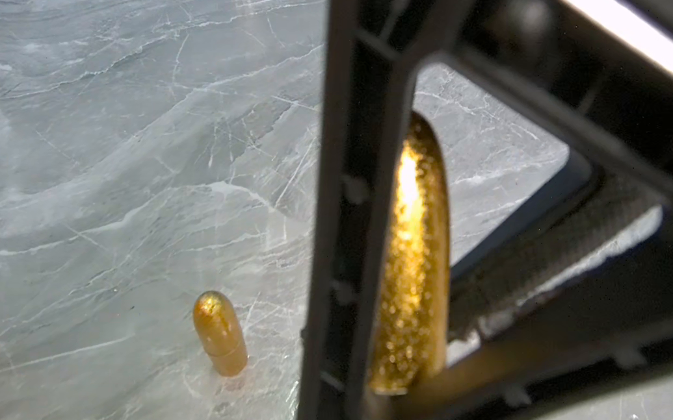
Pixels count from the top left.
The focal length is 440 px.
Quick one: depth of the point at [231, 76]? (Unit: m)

0.404 m.

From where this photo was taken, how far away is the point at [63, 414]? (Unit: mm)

257 mm.

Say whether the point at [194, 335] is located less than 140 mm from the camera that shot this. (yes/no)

No.

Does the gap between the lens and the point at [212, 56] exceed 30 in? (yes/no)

No.

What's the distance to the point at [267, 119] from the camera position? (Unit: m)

0.377 m.

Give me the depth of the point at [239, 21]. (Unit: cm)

45.1 cm.

